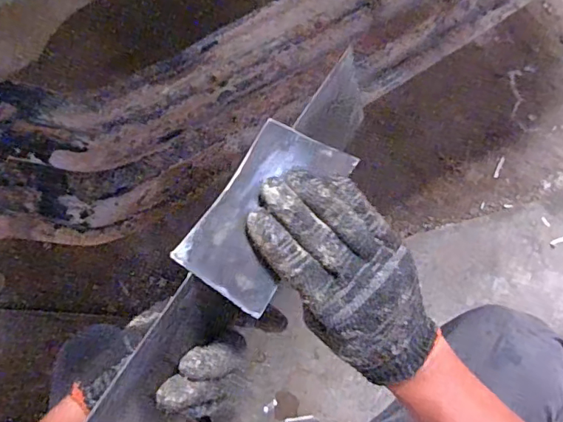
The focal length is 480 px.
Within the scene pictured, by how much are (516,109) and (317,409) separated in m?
0.787

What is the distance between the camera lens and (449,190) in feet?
3.307

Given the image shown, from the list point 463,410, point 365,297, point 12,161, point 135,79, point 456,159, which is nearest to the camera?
point 365,297

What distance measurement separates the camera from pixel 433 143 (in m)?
1.045

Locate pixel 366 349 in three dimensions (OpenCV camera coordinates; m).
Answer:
(0.057, 0.092, 0.322)

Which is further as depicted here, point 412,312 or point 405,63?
point 405,63

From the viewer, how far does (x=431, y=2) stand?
2.000 ft

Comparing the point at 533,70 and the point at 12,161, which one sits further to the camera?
the point at 533,70

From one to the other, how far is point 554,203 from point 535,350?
2.184 feet

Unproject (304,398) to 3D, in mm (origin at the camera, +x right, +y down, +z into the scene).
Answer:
(40, 325, 837)

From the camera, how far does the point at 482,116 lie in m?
1.080

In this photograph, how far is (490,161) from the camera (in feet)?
3.416

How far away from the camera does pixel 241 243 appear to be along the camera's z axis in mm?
317

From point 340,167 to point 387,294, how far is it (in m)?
0.096

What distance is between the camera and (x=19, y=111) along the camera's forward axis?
1.460ft

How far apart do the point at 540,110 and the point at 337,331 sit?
3.316 feet

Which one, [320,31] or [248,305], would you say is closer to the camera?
[248,305]

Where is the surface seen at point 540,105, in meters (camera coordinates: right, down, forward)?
(0.591, -0.240, 1.101)

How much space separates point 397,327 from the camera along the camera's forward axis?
1.064 feet

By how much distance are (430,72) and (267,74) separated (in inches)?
25.41

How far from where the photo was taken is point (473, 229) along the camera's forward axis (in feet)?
3.185

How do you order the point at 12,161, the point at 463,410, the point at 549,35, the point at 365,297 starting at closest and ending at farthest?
1. the point at 365,297
2. the point at 463,410
3. the point at 12,161
4. the point at 549,35

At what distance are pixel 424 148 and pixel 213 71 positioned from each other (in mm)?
628
